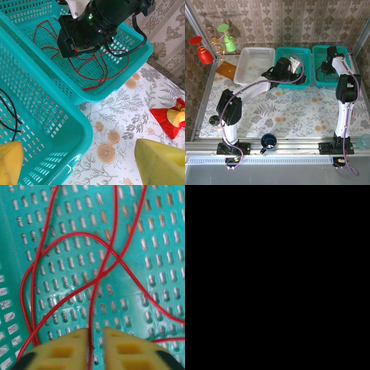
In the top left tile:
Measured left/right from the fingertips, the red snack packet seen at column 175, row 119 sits 9.4 inches to the right.
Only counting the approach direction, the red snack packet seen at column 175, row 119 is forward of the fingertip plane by 8.9 inches.
